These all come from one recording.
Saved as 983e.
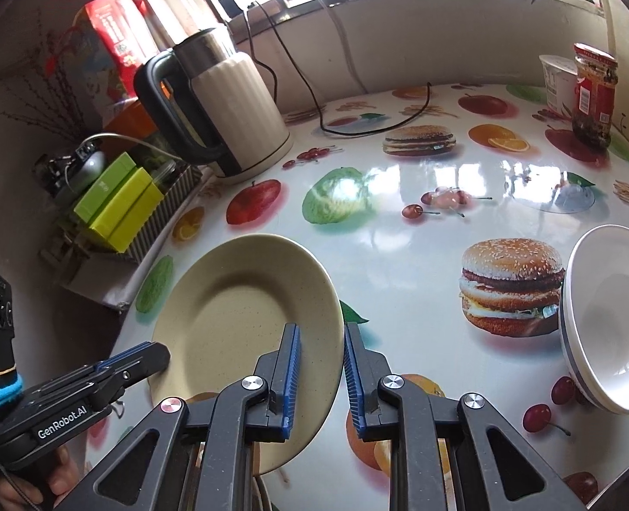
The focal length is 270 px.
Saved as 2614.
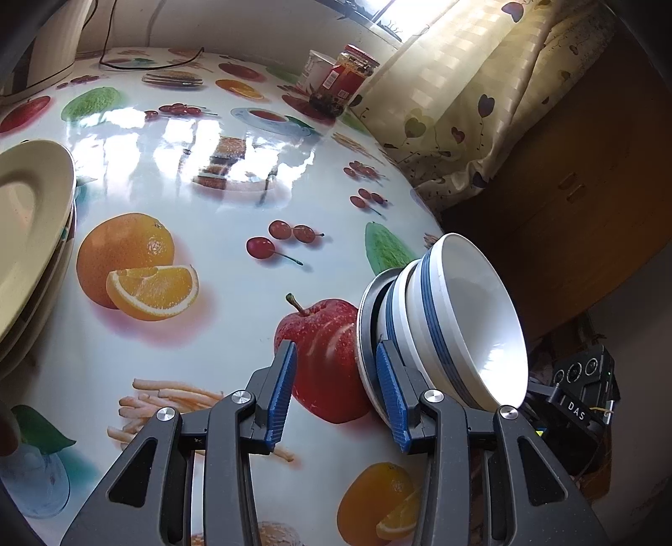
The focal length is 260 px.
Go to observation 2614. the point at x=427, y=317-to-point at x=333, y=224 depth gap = 4.7 inches
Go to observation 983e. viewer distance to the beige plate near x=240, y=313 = 6.1 inches
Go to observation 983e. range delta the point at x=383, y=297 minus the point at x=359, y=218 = -2.2 inches
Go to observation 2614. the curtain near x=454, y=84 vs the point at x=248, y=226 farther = the curtain near x=454, y=84
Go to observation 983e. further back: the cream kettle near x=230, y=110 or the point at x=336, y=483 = the cream kettle near x=230, y=110
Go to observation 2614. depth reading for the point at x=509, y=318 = 6.3 inches
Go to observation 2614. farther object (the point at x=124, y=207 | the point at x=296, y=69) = the point at x=296, y=69
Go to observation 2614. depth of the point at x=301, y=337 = 6.1 inches
